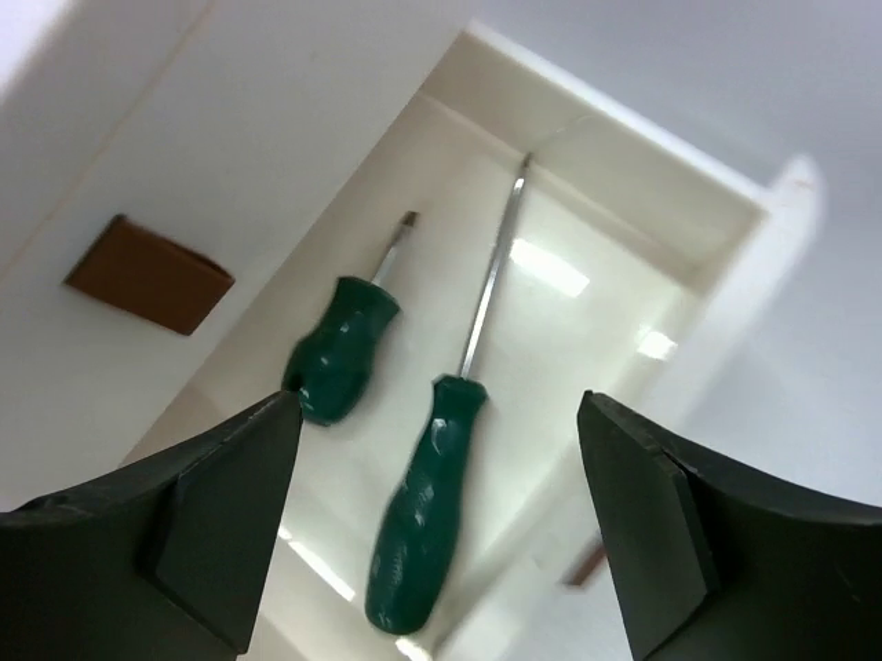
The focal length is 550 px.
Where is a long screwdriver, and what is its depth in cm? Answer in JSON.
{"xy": [421, 517], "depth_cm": 20.1}
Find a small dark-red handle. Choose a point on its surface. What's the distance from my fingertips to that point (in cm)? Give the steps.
Where the fingertips would meet: pixel (436, 404), depth ~ 14.9 cm
Small dark-red handle: pixel (149, 273), depth ~ 13.8 cm
Ahead = object depth - fingertip depth = 13.8 - 14.9 = -1.1 cm
Right of the fingertips ~ -7.3 cm
Down from the fingertips ~ -3.5 cm
Distance = sqrt(ahead**2 + right**2 + down**2) = sqrt((-1.1)**2 + (-7.3)**2 + (-3.5)**2) = 8.2 cm
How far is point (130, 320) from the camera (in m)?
0.151
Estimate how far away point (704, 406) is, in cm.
28.4
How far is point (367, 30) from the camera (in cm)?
15.3
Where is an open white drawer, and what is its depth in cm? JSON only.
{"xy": [689, 248], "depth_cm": 21.2}
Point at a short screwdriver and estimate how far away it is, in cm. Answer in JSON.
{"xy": [338, 351], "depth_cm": 22.1}
